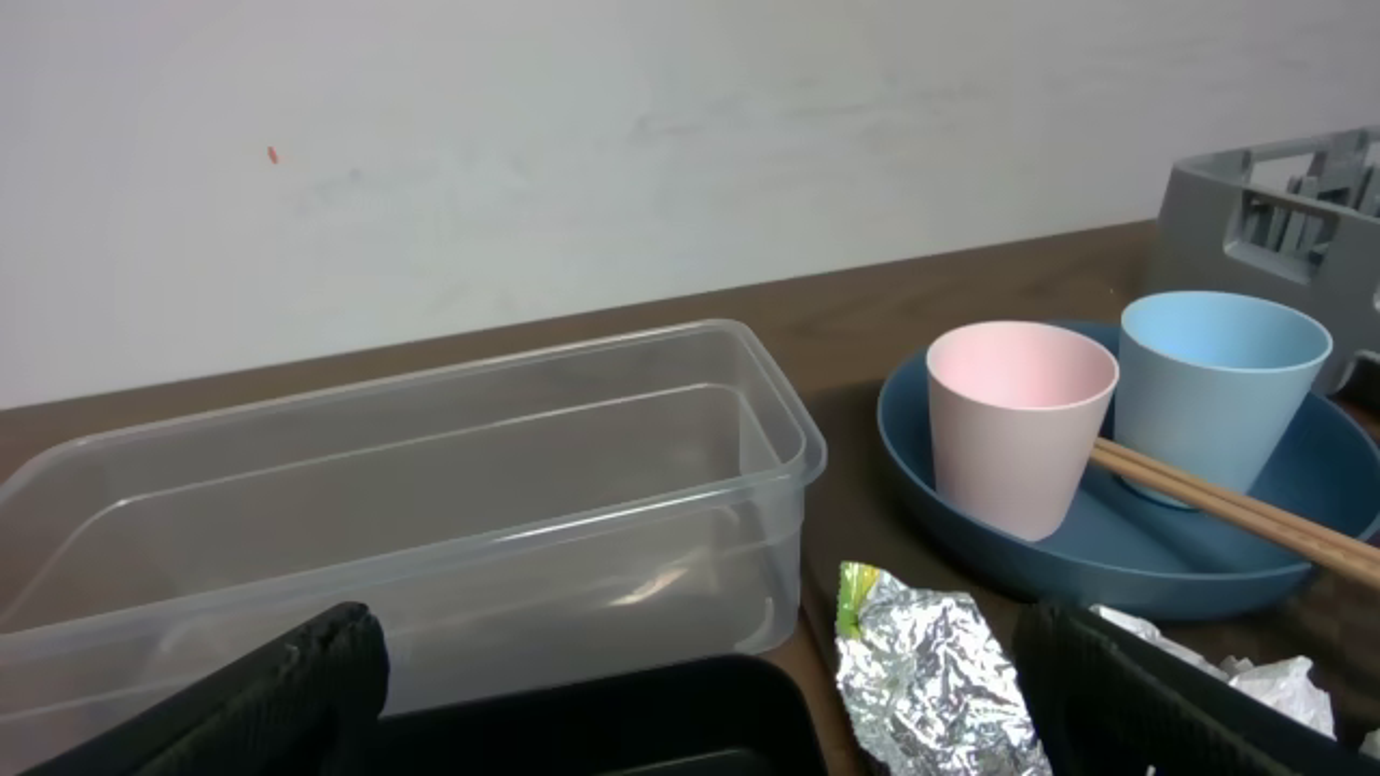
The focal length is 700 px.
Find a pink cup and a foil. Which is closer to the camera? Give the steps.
Pink cup: at (1016, 421), depth ≈ 27.0 cm
Foil: at (936, 680), depth ≈ 24.0 cm
Compare the depths: 24.0 < 27.0
Closer to the camera: foil
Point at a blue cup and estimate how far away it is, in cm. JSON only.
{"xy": [1219, 389], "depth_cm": 27.9}
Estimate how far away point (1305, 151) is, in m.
0.498
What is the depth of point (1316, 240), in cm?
39.3
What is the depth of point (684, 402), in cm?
35.6
